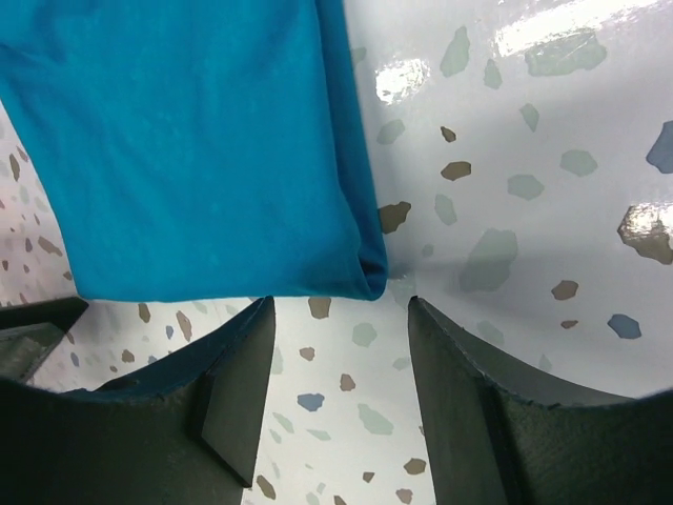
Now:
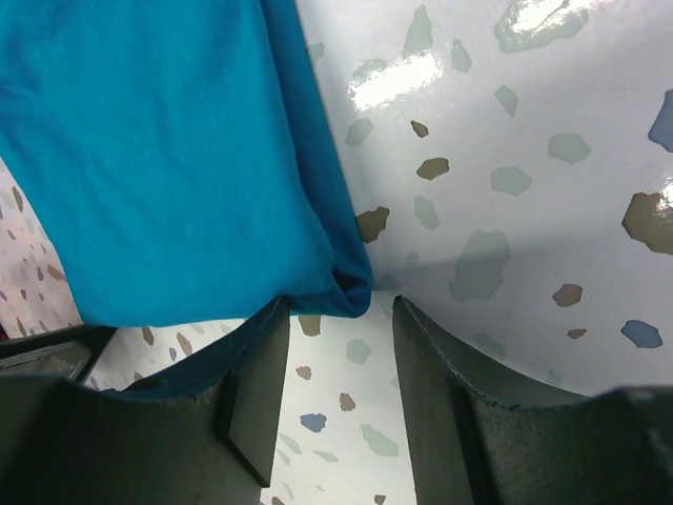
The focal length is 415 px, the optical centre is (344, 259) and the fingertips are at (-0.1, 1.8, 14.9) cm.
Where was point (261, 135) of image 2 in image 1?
[303, 126]
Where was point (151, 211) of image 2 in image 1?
[175, 189]
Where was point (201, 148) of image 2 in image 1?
[237, 133]
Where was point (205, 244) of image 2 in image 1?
[230, 224]
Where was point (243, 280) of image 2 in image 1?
[266, 260]
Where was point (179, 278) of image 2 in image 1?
[198, 255]
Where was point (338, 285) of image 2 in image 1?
[362, 269]
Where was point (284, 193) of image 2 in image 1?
[320, 181]
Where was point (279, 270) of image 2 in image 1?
[308, 252]
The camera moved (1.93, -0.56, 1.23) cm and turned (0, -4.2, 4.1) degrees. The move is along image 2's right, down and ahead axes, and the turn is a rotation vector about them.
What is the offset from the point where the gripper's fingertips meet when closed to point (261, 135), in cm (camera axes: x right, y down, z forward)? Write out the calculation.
Same point in image 1: (303, 126)
Lens distortion: small
Corrected for the turn = (303, 126) rotated by (0, 4.2, -4.1) degrees = (324, 129)
Parallax in x = 324 - 261 = 63 px
Pixels from centre = 324 - 344 = -20 px
Depth = (focal length · move right - pixels from centre · move ahead) / parallax = (415 · 1.93 - (-20) · 1.23) / 63 = (800.95 - (-24.6)) / 63 = 825.55 / 63 = 13.1 cm
Right of the camera = (x - centre x) · depth / focal length = (261 - 344) · 13.1 / 415 = -2.6 cm
Down from the camera = (y - centre y) · depth / focal length = (135 - 259) · 13.1 / 415 = -3.9 cm
From the fingertips = (right, down, depth) - fingertips = (-2.6, -3.9, 13.1) - (-0.1, 1.8, 14.9) = (-2.5, -5.7, -1.8) cm
Would the fingertips close on that exact spot? no
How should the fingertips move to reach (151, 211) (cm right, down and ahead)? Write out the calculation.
Same point in image 1: (175, 189)
Lens distortion: small
Corrected for the turn = (175, 189) rotated by (0, 4.2, -4.1) degrees = (205, 202)
Parallax in x = 205 - 151 = 54 px
Pixels from centre = 205 - 344 = -139 px
Depth = (focal length · move right - pixels from centre · move ahead) / parallax = (415 · 1.93 - (-139) · 1.23) / 54 = (800.95 - (-170.97)) / 54 = 971.92 / 54 = 18.0 cm
Right of the camera = (x - centre x) · depth / focal length = (151 - 344) · 18.0 / 415 = -8.4 cm
Down from the camera = (y - centre y) · depth / focal length = (211 - 259) · 18.0 / 415 = -2.1 cm
From the fingertips = (right, down, depth) - fingertips = (-8.4, -2.1, 18.0) - (-0.1, 1.8, 14.9) = (-8.3, -3.9, 3.1) cm
Would the fingertips close on that exact spot? no
